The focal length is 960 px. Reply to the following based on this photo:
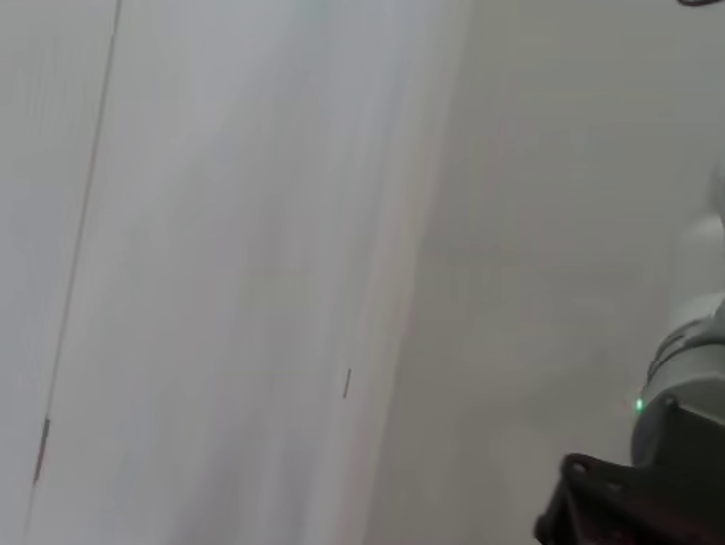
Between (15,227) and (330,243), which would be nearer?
(15,227)

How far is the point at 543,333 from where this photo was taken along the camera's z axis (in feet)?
5.23

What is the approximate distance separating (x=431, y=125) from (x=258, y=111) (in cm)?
70.3

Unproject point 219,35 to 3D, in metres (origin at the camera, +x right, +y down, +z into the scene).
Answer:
(-0.109, -0.180, 0.738)

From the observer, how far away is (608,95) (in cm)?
159.2

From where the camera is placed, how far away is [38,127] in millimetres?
540

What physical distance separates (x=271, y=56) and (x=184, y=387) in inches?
11.60

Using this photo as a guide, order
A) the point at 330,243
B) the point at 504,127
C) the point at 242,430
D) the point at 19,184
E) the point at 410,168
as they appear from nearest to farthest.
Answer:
the point at 19,184 → the point at 242,430 → the point at 330,243 → the point at 410,168 → the point at 504,127

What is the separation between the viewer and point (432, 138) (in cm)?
153.7

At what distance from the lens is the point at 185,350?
0.78m

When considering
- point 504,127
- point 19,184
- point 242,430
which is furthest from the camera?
point 504,127

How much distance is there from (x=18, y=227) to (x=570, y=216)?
1185 mm

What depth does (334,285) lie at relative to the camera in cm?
115.7

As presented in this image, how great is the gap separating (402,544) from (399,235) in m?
0.55

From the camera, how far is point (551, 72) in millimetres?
1616

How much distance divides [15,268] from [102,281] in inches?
3.84

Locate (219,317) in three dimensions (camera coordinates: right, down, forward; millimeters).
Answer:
(-125, 39, 836)

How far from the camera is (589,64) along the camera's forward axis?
1.60m

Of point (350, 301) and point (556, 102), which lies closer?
point (350, 301)

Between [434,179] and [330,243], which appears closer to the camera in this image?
[330,243]

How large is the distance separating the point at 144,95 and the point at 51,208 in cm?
12.1

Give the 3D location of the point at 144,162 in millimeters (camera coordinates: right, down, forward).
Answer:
(-150, -76, 661)

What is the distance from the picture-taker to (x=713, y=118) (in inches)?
61.20
